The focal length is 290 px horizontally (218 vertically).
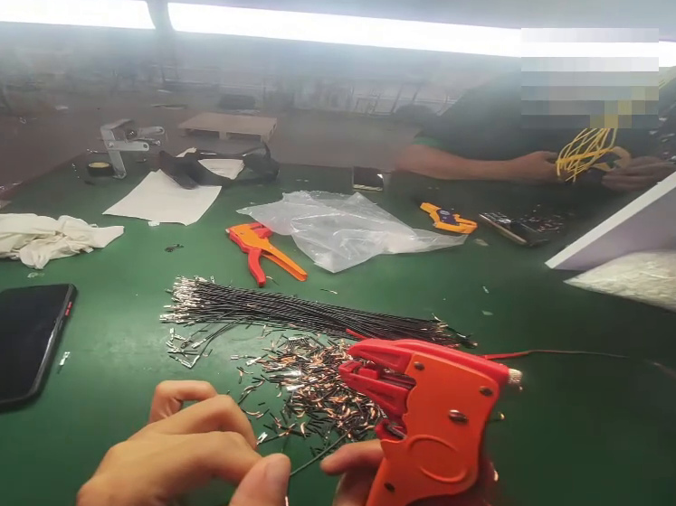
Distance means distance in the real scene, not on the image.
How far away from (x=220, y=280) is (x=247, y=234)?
0.12 meters

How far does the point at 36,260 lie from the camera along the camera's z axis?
11.51 inches

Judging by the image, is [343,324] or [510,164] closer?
[343,324]

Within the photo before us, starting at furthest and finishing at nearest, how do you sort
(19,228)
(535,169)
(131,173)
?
(535,169) → (131,173) → (19,228)

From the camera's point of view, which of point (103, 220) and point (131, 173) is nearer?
point (103, 220)

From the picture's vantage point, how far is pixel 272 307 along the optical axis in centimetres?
32.7

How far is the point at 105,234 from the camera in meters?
0.38

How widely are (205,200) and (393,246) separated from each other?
369mm

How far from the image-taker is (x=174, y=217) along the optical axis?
46.5 cm

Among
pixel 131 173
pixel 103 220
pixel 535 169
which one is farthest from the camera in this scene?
pixel 535 169

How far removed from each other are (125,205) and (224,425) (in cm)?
53.2

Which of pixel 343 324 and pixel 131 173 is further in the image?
pixel 131 173

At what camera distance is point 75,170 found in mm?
512

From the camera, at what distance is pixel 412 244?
50.3cm

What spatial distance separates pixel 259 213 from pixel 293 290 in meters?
0.20

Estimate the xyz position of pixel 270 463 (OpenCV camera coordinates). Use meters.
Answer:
(-0.024, 0.105, 0.098)

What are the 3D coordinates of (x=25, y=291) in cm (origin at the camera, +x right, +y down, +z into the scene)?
(-35.5, 5.7, 24.8)

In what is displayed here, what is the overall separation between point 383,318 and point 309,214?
0.747 feet

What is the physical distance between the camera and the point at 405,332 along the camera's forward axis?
34.2cm

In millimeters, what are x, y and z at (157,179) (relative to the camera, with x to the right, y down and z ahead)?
(-389, -217, 564)

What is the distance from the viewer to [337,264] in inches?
16.39

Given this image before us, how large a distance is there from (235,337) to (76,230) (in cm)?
31.3

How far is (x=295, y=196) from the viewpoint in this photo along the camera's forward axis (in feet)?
1.58
